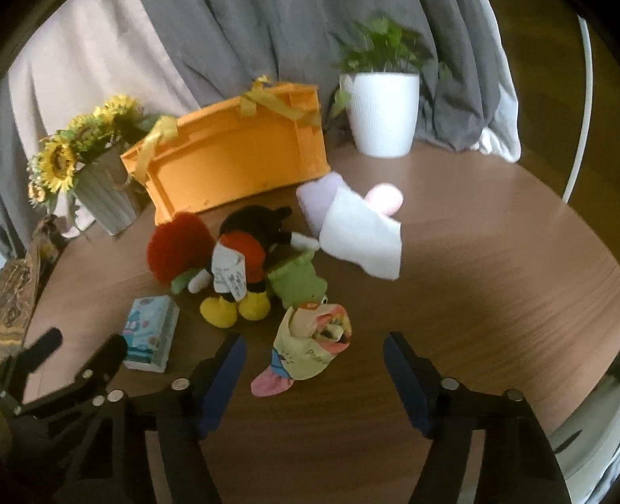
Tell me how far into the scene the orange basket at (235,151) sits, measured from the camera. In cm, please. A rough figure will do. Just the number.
30

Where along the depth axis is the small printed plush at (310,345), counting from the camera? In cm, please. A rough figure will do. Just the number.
14

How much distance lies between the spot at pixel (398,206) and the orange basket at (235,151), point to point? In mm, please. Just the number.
220

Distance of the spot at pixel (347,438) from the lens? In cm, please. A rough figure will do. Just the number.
12

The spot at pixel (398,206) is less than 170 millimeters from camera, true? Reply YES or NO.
NO

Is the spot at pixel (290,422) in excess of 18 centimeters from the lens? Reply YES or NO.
NO

